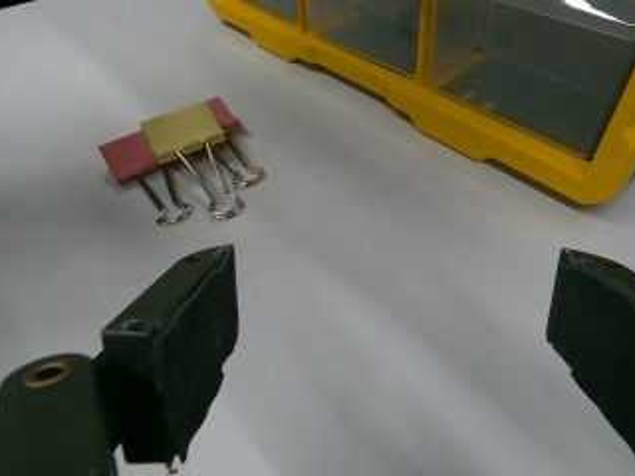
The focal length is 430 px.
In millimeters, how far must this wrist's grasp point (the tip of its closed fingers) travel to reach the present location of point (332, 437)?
89

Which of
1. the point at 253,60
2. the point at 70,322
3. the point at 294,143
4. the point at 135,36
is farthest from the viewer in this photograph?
the point at 135,36

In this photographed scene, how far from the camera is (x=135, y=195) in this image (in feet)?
0.90

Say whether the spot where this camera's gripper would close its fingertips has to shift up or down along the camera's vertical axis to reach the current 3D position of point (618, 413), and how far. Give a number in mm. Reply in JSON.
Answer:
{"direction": "down", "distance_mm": 26}

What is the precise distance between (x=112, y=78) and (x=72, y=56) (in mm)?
71

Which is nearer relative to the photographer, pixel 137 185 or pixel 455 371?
pixel 455 371

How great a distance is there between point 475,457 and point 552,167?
0.499ft

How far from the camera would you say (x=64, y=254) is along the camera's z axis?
0.811 ft

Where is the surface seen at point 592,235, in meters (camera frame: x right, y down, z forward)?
(0.140, -0.002, 0.209)

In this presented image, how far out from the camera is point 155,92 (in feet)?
1.17

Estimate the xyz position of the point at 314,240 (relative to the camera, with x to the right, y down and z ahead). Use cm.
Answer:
(-0.1, 0.2, 23.1)

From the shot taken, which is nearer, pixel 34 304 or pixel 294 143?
pixel 34 304

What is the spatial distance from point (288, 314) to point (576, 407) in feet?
0.41

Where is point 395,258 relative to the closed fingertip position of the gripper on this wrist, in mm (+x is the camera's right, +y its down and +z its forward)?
(22, 4, 105)

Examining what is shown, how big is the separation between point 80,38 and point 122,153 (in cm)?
24.8

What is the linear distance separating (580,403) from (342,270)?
0.12m

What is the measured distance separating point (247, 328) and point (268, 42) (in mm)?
271

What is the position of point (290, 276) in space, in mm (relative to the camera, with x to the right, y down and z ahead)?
(-13, 19, 218)

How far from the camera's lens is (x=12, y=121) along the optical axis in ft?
1.14

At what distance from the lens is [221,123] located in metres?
0.29

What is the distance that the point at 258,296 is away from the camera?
0.698ft

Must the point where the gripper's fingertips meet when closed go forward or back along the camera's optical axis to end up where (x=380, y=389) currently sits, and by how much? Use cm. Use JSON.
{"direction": "forward", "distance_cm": 6.3}

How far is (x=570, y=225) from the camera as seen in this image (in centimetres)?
21.5

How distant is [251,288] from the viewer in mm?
216

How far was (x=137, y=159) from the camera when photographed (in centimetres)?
27.5

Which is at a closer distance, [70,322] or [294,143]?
[70,322]

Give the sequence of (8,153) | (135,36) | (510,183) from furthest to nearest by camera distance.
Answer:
(135,36) → (8,153) → (510,183)
